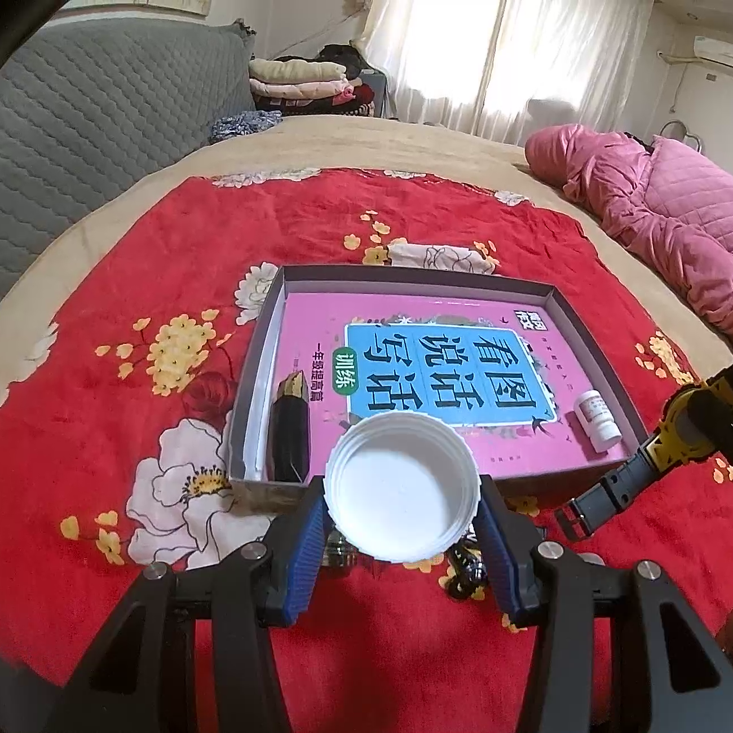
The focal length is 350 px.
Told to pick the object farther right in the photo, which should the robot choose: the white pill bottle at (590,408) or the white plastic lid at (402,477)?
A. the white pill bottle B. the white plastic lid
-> A
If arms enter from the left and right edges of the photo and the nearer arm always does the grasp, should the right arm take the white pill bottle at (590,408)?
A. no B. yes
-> B
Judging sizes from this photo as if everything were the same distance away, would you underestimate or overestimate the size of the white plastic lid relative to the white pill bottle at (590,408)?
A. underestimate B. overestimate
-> B
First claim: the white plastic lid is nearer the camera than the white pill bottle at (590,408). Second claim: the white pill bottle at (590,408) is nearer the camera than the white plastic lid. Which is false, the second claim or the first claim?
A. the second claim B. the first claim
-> A
